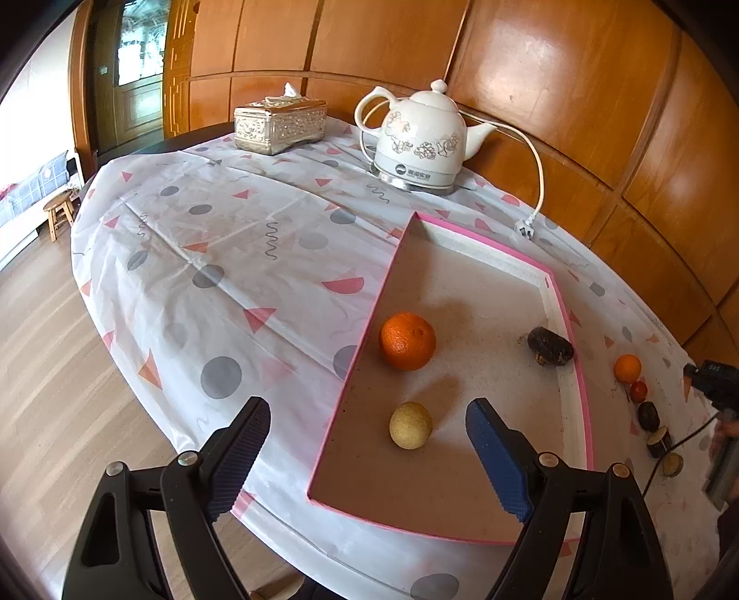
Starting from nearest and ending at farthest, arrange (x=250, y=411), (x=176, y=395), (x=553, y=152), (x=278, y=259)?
1. (x=250, y=411)
2. (x=176, y=395)
3. (x=278, y=259)
4. (x=553, y=152)

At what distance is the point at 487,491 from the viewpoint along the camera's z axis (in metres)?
0.147

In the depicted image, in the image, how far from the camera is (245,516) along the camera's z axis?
0.136 metres

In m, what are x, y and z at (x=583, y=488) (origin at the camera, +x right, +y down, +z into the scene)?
(0.062, 0.048, 0.052)

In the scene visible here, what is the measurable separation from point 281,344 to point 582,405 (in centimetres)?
24.2

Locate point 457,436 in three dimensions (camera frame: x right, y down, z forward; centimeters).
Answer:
(6.0, 7.7, 17.1)

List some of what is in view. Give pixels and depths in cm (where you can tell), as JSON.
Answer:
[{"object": "pink-rimmed tray", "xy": [493, 339], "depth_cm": 23.5}, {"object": "small orange", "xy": [627, 369]}, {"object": "yellowish round fruit", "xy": [411, 425], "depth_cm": 14.7}, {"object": "large orange", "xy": [407, 341], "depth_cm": 17.4}, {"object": "dark fruit", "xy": [551, 346], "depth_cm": 20.3}]

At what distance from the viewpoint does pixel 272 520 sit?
0.135m

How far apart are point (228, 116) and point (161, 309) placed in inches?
38.23

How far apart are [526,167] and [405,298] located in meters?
0.415

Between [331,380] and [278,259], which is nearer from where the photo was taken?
[331,380]

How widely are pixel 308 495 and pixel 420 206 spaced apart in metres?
0.375

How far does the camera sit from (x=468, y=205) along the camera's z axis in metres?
0.427

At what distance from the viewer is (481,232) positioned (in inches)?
13.38

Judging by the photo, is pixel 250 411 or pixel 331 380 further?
pixel 331 380

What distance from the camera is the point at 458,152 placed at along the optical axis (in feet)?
1.231

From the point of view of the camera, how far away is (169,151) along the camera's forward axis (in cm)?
42.2

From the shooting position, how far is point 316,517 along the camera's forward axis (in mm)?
136
